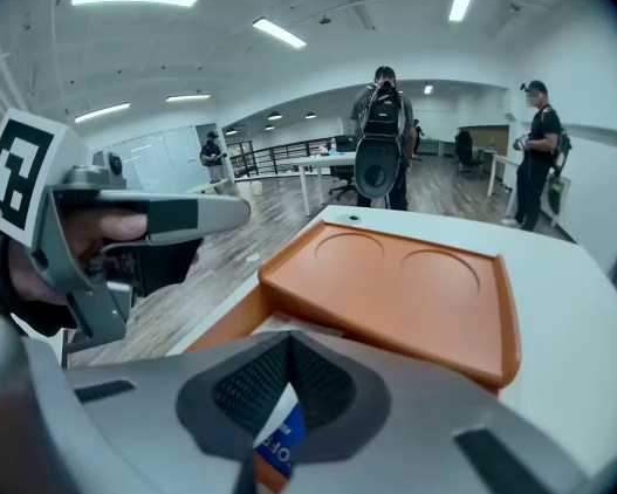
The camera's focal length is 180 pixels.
**Checking: how far is the spot at <273, 134> from my camera right now, in feet? Return JSON.**
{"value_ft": 15.9}

**Give the depth of the spot at <280, 189> relative to the camera. Report lengths in feet. Return JSON.**
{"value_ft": 12.9}

**Which is nearer in depth, the spot at <441, 200> or the spot at <177, 139>? Return JSON.**
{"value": "spot at <441, 200>"}

**Looking at this photo, what's the depth of the spot at <317, 253>, in feet? Return JSON.**
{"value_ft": 0.7}

**For this image, determine the depth of the spot at <162, 322>. Report lengths in feet. Return JSON.**
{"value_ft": 3.5}

